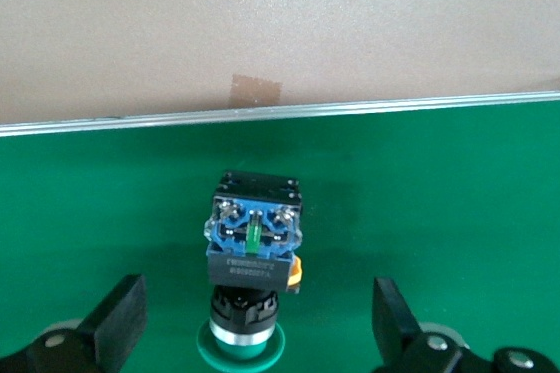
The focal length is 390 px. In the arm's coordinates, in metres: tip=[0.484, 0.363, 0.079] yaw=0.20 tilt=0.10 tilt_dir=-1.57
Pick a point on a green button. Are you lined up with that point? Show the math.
Green button: pixel (253, 240)
Spot straight below the gripper: (263, 287)
Offset right in the picture: about -0.001 m
Offset up in the picture: about 0.036 m
Picture right, in the arm's axes = (cos(yaw), sin(yaw)) = (cos(0.20), sin(0.20)) = (0.980, 0.199)
Picture up, in the arm's axes = (-sin(yaw), cos(yaw)) = (-0.199, 0.980)
Move = offset right * picture right + offset up * picture up = -0.001 * (0.980, 0.199) + 0.036 * (-0.199, 0.980) = (-0.008, 0.035) m
Target = tip + move = (0.484, 0.363) + (-0.008, 0.035) = (0.476, 0.398) m
Length of the move = sqrt((-0.008)^2 + 0.035^2) = 0.036 m
Lined up (within 0.02 m)? 0.036 >= 0.02, so no
